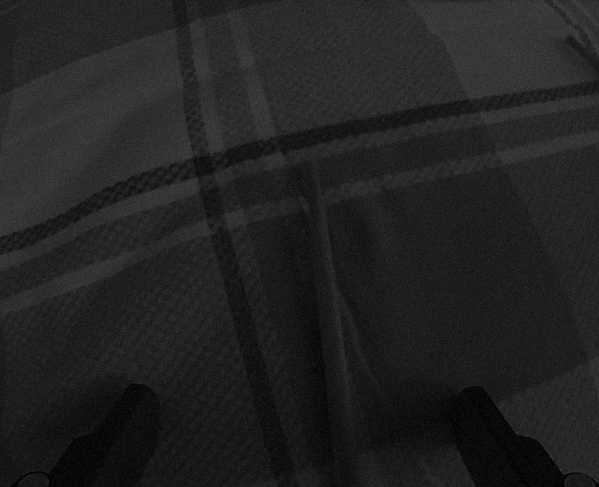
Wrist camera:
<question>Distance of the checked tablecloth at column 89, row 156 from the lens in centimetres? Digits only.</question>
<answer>14</answer>
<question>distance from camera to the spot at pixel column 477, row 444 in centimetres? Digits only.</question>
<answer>9</answer>
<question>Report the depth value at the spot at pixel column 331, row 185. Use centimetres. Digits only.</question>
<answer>14</answer>
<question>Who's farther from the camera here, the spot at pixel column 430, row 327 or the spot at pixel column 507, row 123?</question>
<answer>spot at pixel column 507, row 123</answer>
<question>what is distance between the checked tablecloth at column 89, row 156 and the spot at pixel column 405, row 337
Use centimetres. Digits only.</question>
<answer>12</answer>
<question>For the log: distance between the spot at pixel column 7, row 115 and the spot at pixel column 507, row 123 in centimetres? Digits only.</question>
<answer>20</answer>
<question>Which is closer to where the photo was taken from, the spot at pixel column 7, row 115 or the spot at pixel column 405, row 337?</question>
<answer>spot at pixel column 405, row 337</answer>
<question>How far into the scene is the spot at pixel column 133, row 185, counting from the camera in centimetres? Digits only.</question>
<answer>14</answer>
